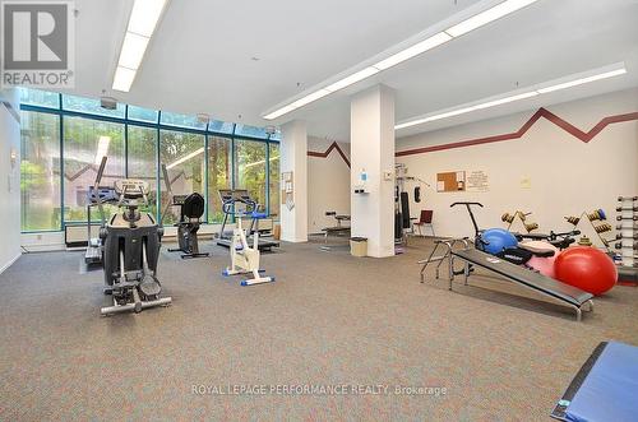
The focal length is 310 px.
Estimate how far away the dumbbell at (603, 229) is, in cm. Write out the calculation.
Endpoints: (594, 229), (611, 226)
Real span: about 33.2 cm
Span in pixels = sqrt((611 - 594)^2 + (229 - 226)^2) = 17 px
Distance = focal length * real span / span in pixels = 310 * 33.2 / 17 = 605.4 cm
